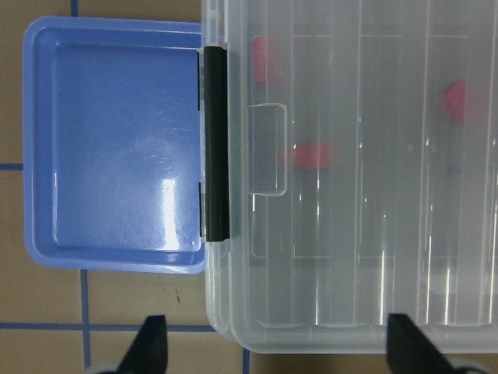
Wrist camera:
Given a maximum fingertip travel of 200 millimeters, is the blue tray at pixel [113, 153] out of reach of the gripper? Yes.
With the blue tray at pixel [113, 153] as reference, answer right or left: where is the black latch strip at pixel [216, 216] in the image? Right.
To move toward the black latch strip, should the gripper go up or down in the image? Up.
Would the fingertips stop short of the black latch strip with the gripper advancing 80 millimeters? Yes.
